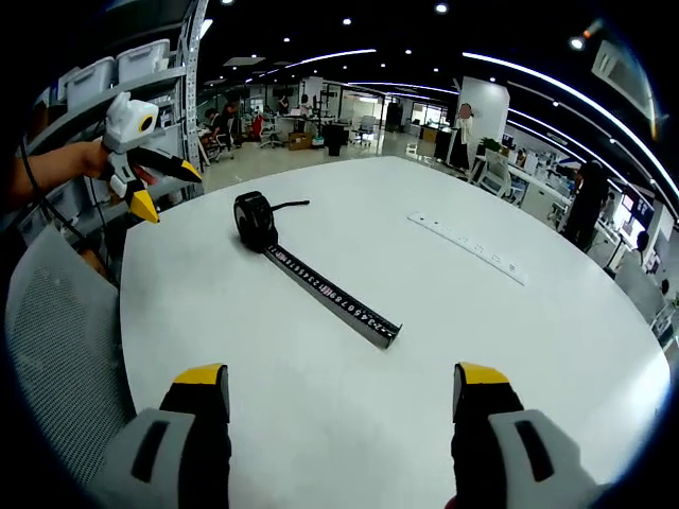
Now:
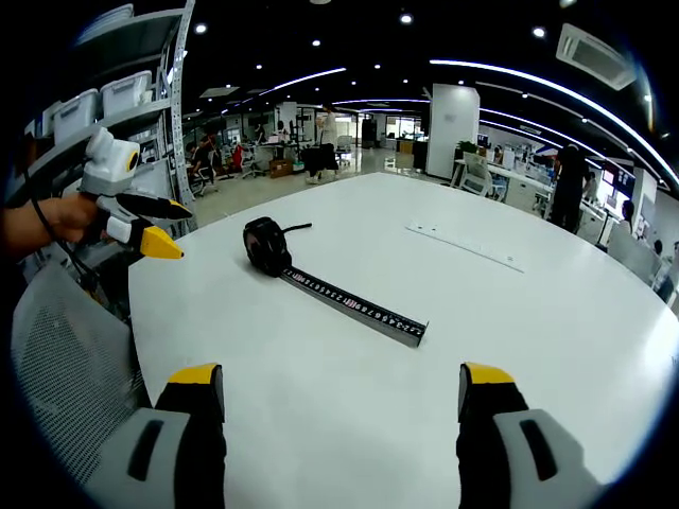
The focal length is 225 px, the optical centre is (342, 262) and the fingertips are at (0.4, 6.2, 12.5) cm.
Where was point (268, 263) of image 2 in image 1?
[253, 238]
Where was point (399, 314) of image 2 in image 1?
[373, 311]
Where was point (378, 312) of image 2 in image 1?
[352, 304]
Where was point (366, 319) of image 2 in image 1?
[339, 310]
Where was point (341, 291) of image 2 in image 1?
[318, 276]
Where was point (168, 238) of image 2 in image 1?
[150, 204]
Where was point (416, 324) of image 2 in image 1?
[389, 324]
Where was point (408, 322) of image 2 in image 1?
[381, 321]
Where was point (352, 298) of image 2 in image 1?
[329, 285]
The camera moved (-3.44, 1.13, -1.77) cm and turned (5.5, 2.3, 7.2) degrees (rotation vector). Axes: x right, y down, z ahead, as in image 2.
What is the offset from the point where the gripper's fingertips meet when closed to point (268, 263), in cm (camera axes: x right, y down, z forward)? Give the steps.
Match in image 1: (253, 238)
Lens distortion: too large to triangulate
Depth by eye ≈ 34.0 cm
Right of the camera ≈ -11.6 cm
Down from the camera ≈ 0.2 cm
Offset = (right, down, depth) - fingertips = (-11.6, 0.2, 34.0) - (0.4, 6.2, 12.5) = (-12.0, -6.0, 21.5) cm
Is that point where the fingertips would close? no
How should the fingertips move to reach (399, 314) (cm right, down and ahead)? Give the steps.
Match in image 1: (373, 311)
Lens distortion: small
Without the rotation = (373, 311) rotated by (-5.5, -2.3, -7.2) degrees = (372, 330)
Shift in x = 372 - 399 = -27 px
Pixels from centre = 372 - 342 = 30 px
Depth = (focal length · move right - pixels from centre · move ahead) / shift = (225 · (-3.44) - 30 · (-1.77)) / (-27) = (-774 - (-53.1)) / (-27) = -720.9 / (-27) = 26.7 cm
Right of the camera ≈ 7.0 cm
Down from the camera ≈ 6.5 cm
Offset = (right, down, depth) - fingertips = (7.0, 6.5, 26.7) - (0.4, 6.2, 12.5) = (6.6, 0.3, 14.2) cm
Is that point where the fingertips would close? no
